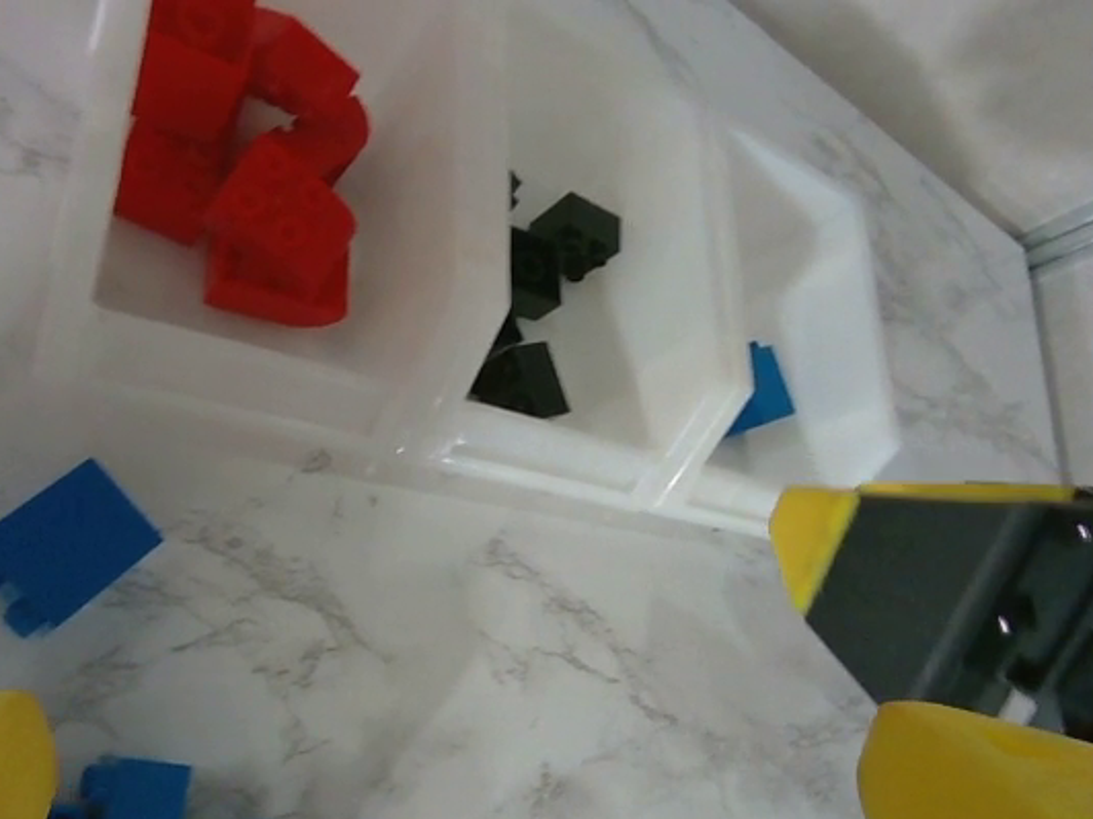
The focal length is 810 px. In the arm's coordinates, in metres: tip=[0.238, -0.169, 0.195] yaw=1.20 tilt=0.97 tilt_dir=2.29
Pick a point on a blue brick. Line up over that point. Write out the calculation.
Blue brick: at (132, 795)
Going straight down, the gripper lands at: (115, 734)
Gap right in the picture ~ 0.000 m
Gap up in the picture ~ -0.016 m
Picture right, in the arm's axes = (cos(yaw), sin(yaw)) = (cos(1.20), sin(1.20)) = (0.362, 0.932)
Picture up, in the arm's axes = (-sin(yaw), cos(yaw)) = (-0.932, 0.362)
Move = gap right * picture right + gap up * picture up = 0.000 * (0.362, 0.932) + (-0.016) * (-0.932, 0.362) = (0.015, -0.006) m
New position = tip + move = (0.238, -0.169) + (0.015, -0.006) = (0.253, -0.175) m
Length of the move = sqrt(0.015**2 + (-0.006)**2) = 0.016 m
Lined up before the move (within 0.02 m)? 0.016 < 0.02, so yes
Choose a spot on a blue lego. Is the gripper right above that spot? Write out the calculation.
Blue lego: at (64, 544)
Going straight down, the gripper lands at: (115, 734)
Gap right in the picture ~ -0.026 m
Gap up in the picture ~ 0.049 m
Picture right, in the arm's axes = (cos(yaw), sin(yaw)) = (cos(1.20), sin(1.20)) = (0.362, 0.932)
Picture up, in the arm's axes = (-sin(yaw), cos(yaw)) = (-0.932, 0.362)
Move = gap right * picture right + gap up * picture up = -0.026 * (0.362, 0.932) + 0.049 * (-0.932, 0.362) = (-0.055, -0.006) m
New position = tip + move = (0.238, -0.169) + (-0.055, -0.006) = (0.183, -0.175) m
Length of the move = sqrt((-0.055)**2 + (-0.006)**2) = 0.055 m
Lined up (within 0.02 m)? 0.055 >= 0.02, so no
